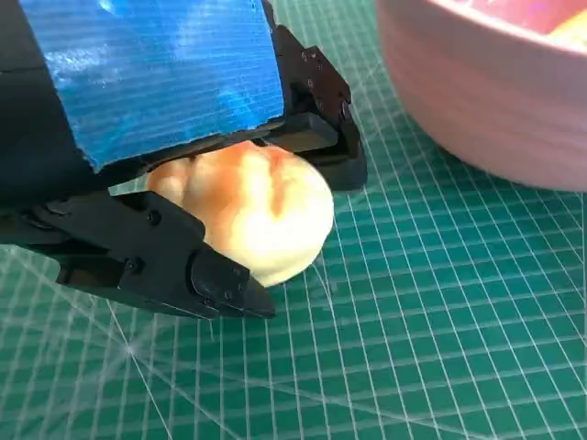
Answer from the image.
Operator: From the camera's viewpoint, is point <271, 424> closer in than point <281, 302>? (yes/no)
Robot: Yes.
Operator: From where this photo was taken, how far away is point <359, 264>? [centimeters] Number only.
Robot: 16.9
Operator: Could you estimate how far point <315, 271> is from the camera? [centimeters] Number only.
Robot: 16.8
